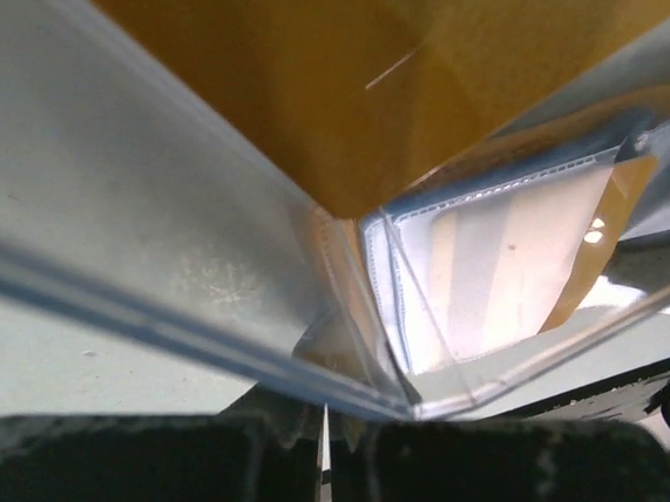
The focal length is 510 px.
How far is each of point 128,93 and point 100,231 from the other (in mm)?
31

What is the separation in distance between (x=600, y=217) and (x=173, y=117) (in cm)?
10.3

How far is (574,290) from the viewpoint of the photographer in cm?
15.3

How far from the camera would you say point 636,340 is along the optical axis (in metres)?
0.269

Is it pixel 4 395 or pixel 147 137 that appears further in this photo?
pixel 4 395

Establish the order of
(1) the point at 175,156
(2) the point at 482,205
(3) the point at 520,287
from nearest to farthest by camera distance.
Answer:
(1) the point at 175,156 → (2) the point at 482,205 → (3) the point at 520,287

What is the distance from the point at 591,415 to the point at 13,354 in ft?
1.228

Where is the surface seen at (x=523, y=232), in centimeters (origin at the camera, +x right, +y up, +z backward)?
(4.6, 0.4, -12.4)

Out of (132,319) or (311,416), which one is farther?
(132,319)

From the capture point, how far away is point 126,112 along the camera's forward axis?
80mm

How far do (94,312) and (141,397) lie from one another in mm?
46

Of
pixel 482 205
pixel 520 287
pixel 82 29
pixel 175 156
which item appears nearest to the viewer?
pixel 82 29

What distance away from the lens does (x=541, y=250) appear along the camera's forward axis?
0.432 ft

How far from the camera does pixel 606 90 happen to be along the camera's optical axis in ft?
0.360

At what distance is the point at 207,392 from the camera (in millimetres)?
159

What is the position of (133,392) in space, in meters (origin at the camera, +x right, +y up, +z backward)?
(-0.059, -0.042, -0.147)

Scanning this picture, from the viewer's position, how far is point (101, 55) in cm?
7.2

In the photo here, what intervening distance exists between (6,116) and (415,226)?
0.260 feet

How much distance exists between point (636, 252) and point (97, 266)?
13.6 centimetres

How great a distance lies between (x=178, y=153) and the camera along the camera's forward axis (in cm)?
8.9

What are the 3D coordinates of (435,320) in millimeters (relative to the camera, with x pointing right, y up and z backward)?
(30, -21, -149)

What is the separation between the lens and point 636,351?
0.935 feet

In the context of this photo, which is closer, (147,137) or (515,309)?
(147,137)
